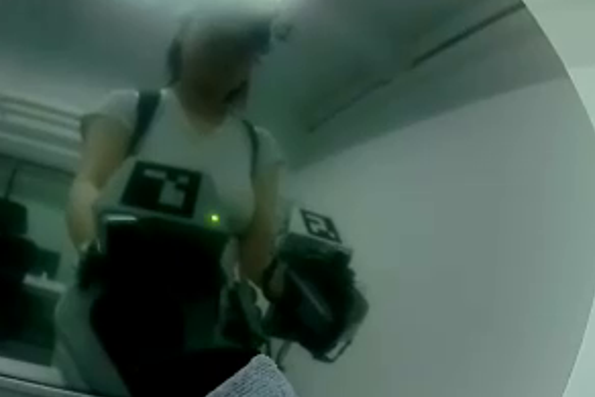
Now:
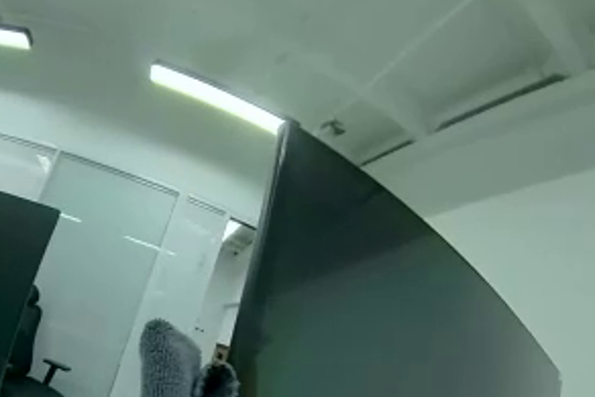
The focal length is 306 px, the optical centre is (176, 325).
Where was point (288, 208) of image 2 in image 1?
moved
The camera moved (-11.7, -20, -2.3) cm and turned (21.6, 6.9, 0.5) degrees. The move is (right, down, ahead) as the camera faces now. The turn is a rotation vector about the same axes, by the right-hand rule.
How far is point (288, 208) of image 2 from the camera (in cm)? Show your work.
Same point in image 1: it moved, so can't triangulate
Estimated depth ~ 12.9 cm
